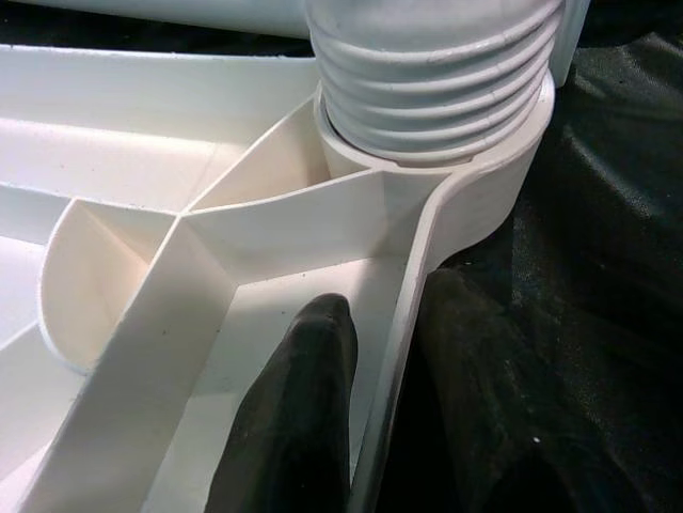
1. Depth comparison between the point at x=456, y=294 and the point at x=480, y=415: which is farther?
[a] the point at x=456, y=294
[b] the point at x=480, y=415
[a] the point at x=456, y=294
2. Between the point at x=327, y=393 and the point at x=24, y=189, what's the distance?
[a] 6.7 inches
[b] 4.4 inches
[b] 4.4 inches
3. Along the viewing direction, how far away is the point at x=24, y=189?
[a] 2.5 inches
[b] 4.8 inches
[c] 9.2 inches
[b] 4.8 inches
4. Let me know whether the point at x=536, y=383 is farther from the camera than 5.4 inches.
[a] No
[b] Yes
[a] No
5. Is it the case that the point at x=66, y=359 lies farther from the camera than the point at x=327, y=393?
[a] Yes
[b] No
[a] Yes
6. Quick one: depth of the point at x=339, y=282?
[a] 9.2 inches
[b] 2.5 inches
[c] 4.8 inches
[c] 4.8 inches
